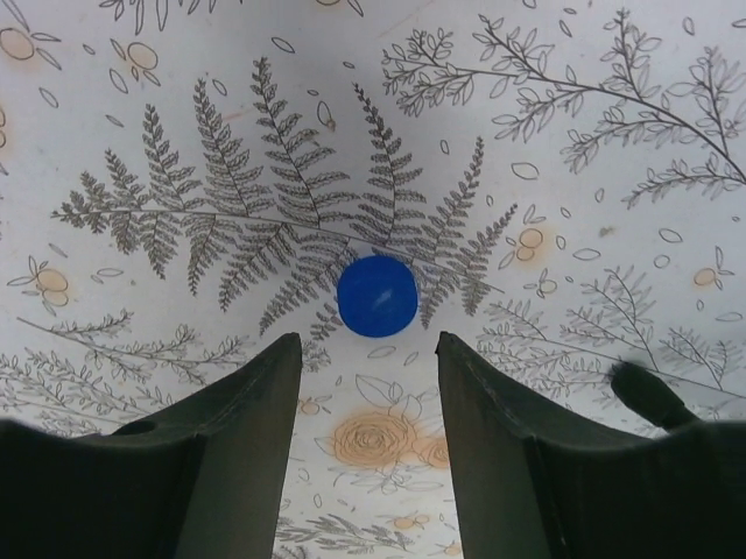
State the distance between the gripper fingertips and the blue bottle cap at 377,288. It's 25 millimetres.
